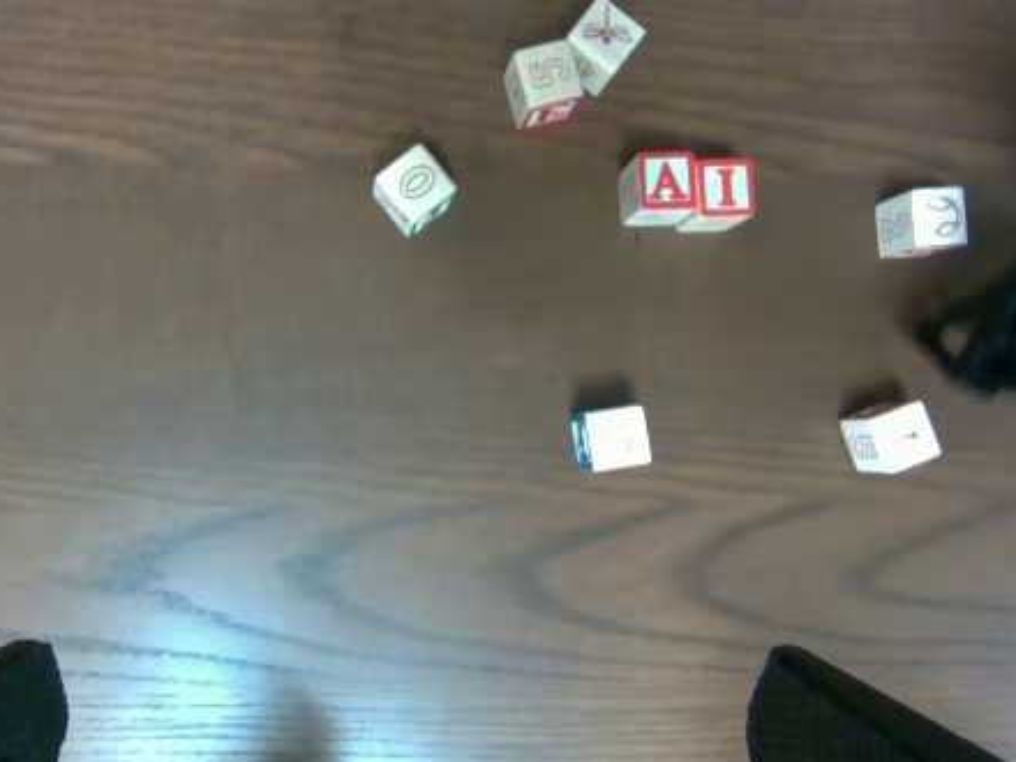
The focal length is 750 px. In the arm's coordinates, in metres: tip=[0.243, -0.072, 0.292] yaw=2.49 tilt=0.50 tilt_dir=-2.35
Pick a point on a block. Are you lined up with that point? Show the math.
Block: at (920, 218)
Where the gripper would land: (355, 503)
Offset right in the image ≈ 0.291 m
Offset up in the image ≈ 0.153 m
Image right, in the arm's axes = (cos(yaw), sin(yaw)) = (cos(2.49), sin(2.49)) = (-0.795, 0.606)
Image up, in the arm's axes = (-sin(yaw), cos(yaw)) = (-0.606, -0.795)
Move = offset right * image right + offset up * image up = 0.291 * (-0.795, 0.606) + 0.153 * (-0.606, -0.795) = (-0.324, 0.055) m
Target = tip + move = (0.243, -0.072) + (-0.324, 0.055) = (-0.081, -0.017) m
Length of the move = sqrt((-0.324)^2 + 0.055^2) = 0.329 m
Lined up (within 0.02 m)? 0.329 >= 0.02, so no
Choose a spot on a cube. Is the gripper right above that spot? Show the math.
Cube: at (541, 79)
Where the gripper would land: (355, 503)
Offset right in the image ≈ 0.089 m
Offset up in the image ≈ 0.216 m
Image right, in the arm's axes = (cos(yaw), sin(yaw)) = (cos(2.49), sin(2.49)) = (-0.795, 0.606)
Image up, in the arm's axes = (-sin(yaw), cos(yaw)) = (-0.606, -0.795)
Move = offset right * image right + offset up * image up = 0.089 * (-0.795, 0.606) + 0.216 * (-0.606, -0.795) = (-0.202, -0.118) m
Target = tip + move = (0.243, -0.072) + (-0.202, -0.118) = (0.041, -0.190) m
Length of the move = sqrt((-0.202)^2 + (-0.118)^2) = 0.234 m
Lined up (within 0.02 m)? 0.234 >= 0.02, so no
